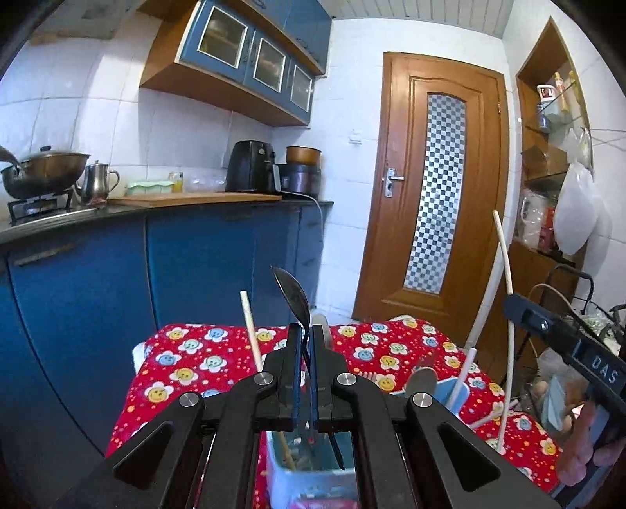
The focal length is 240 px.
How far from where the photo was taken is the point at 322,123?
1.447 meters

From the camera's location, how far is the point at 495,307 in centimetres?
112.0

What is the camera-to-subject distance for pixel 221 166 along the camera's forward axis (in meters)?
1.276

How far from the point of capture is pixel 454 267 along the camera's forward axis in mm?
1318

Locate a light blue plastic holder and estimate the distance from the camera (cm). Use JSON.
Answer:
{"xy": [282, 470], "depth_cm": 10.5}

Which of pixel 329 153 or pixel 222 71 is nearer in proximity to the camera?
pixel 222 71

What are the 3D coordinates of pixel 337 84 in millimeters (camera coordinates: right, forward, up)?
(205, 1319, 1280)

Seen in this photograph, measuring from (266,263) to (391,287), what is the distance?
86.4 cm

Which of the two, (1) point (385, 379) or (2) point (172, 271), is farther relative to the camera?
(2) point (172, 271)

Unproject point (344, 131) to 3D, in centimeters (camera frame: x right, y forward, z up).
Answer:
(24.6, 140.3, 90.5)

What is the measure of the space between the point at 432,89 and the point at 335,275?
1.462 m

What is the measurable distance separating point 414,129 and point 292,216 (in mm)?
936

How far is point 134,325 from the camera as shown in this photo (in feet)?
1.677

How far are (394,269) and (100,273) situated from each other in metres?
1.484

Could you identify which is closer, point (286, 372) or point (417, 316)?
point (286, 372)

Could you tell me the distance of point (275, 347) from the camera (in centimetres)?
39.1

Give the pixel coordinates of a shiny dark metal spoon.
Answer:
(292, 292)

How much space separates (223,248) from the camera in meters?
0.793

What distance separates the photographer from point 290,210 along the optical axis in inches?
45.25
